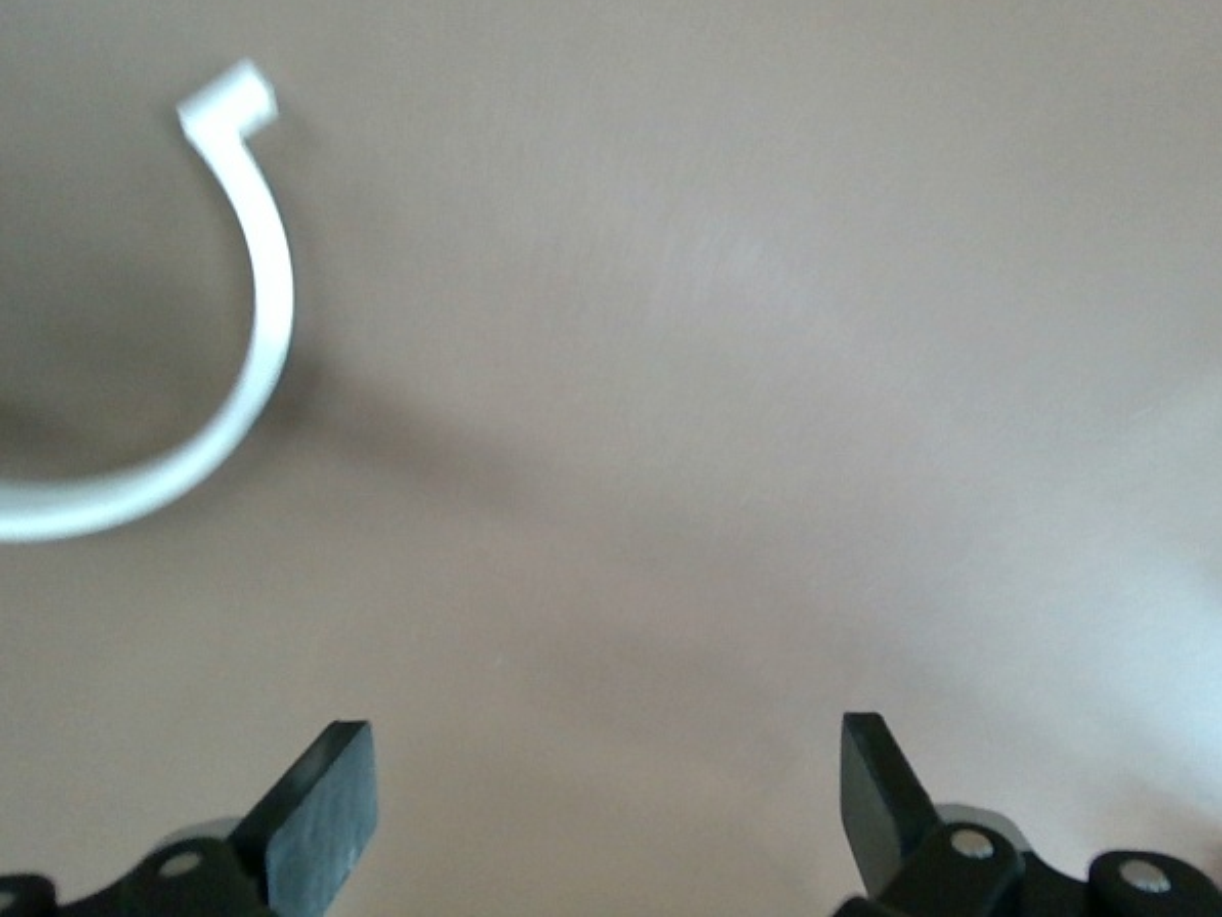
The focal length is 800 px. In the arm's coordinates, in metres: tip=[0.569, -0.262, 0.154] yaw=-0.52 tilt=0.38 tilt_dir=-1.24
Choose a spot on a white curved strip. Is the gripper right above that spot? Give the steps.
White curved strip: at (230, 109)
Going straight down, the gripper lands at: (516, 467)
Offset right in the image ~ -0.076 m
Offset up in the image ~ 0.129 m
Image right, in the arm's axes = (cos(yaw), sin(yaw)) = (cos(-0.52), sin(-0.52)) = (0.868, -0.497)
Image up, in the arm's axes = (-sin(yaw), cos(yaw)) = (0.497, 0.868)
Move = offset right * image right + offset up * image up = -0.076 * (0.868, -0.497) + 0.129 * (0.497, 0.868) = (-0.002, 0.150) m
Target = tip + move = (0.569, -0.262) + (-0.002, 0.150) = (0.567, -0.112) m
Distance to move = sqrt((-0.002)**2 + 0.150**2) = 0.150 m
Lined up (within 0.02 m)? 0.150 >= 0.02, so no
